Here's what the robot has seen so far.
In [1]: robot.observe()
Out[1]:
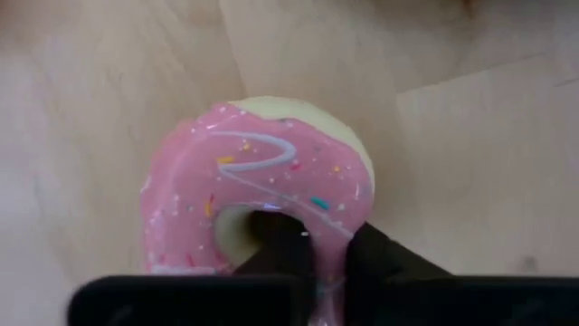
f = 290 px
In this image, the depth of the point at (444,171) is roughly 9.8 cm.
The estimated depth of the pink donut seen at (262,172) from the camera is 7.5 cm.
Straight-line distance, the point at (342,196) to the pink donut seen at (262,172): 2.2 cm.
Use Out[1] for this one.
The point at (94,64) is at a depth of 10.2 cm.
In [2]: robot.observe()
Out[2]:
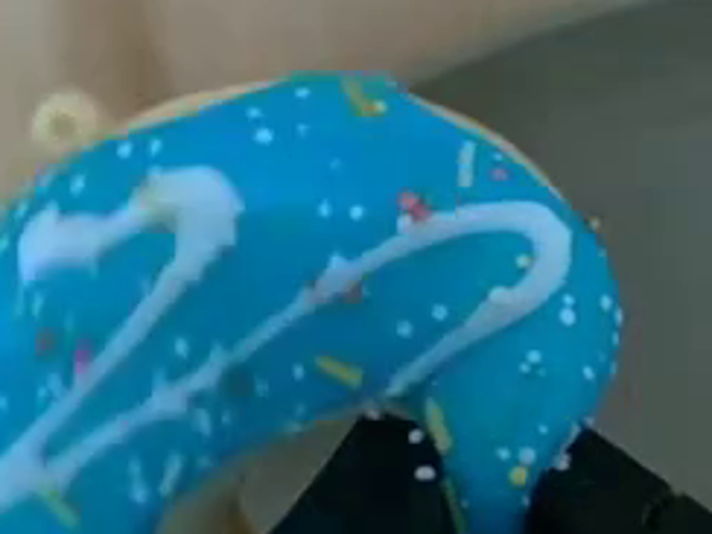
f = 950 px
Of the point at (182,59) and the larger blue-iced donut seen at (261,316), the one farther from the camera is the point at (182,59).
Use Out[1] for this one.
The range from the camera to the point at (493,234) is 10.3 cm.
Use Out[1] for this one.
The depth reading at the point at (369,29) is 8.8 cm.
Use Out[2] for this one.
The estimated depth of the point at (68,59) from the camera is 12.2 cm.
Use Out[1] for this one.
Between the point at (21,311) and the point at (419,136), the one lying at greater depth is the point at (21,311).
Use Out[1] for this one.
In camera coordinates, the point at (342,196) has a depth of 7.6 cm.
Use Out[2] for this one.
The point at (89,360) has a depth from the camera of 8.4 cm.
